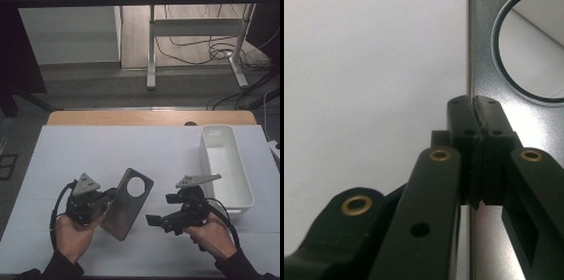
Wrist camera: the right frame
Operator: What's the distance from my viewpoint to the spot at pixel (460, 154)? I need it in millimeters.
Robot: ~81mm.
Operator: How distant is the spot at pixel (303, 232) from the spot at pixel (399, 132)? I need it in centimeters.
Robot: ~10.4cm.
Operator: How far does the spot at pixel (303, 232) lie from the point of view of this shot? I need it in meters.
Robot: ~0.182m.
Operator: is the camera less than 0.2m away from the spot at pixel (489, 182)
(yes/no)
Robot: Yes.
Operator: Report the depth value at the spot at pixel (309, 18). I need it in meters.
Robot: ~0.315m.
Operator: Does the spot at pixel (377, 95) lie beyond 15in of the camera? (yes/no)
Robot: No.
